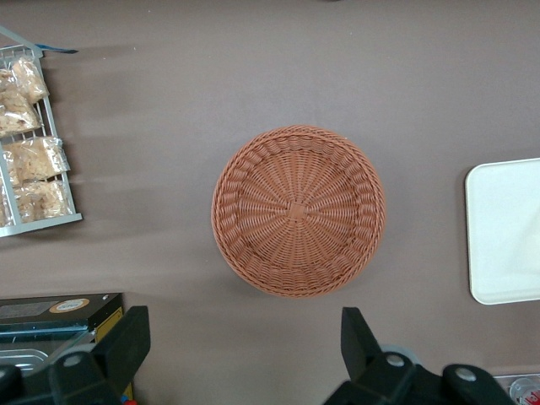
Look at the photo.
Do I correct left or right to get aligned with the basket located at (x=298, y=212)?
right

